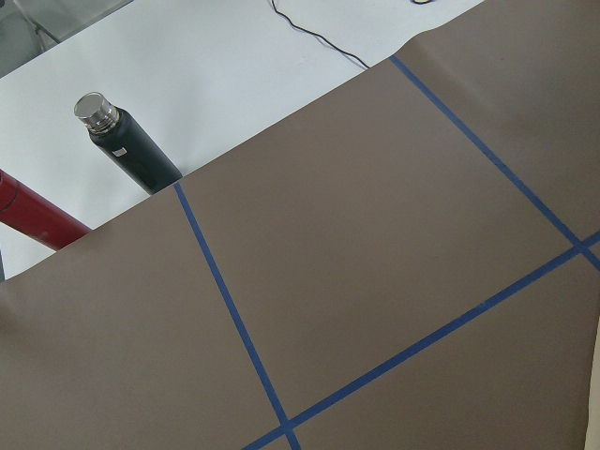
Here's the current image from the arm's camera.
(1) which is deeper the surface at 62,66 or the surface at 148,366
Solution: surface at 62,66
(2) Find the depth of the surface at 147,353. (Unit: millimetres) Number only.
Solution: 576
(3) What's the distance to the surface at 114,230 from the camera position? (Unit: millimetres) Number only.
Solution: 677
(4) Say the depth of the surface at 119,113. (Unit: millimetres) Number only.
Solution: 687
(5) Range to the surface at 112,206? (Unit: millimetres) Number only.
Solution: 853
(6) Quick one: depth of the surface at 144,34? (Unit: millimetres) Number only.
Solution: 1050
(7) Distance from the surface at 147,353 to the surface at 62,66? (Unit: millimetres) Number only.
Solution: 847
